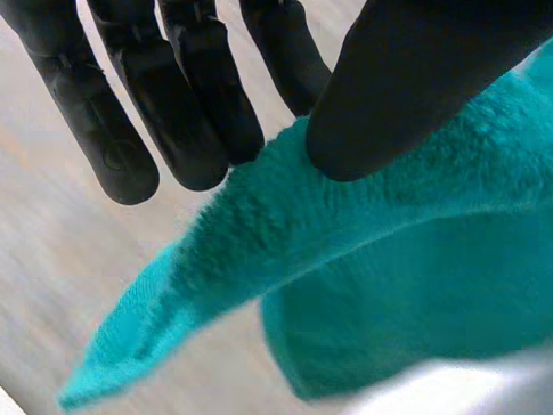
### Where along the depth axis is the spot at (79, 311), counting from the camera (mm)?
That's 587 mm.

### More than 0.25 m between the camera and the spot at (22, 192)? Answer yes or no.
Yes.

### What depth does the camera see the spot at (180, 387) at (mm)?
It's roughly 597 mm from the lens.

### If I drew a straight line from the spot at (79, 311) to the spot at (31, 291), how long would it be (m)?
0.070 m or so.

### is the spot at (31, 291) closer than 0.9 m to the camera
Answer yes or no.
Yes.

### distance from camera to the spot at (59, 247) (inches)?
23.1 in or so.

